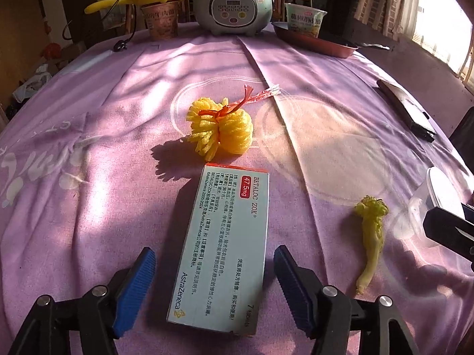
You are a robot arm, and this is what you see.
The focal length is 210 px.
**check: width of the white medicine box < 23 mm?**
Nope.

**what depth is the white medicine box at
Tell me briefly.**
It's about 111 mm away.

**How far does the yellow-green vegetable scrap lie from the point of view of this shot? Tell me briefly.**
I'd say 115 mm.

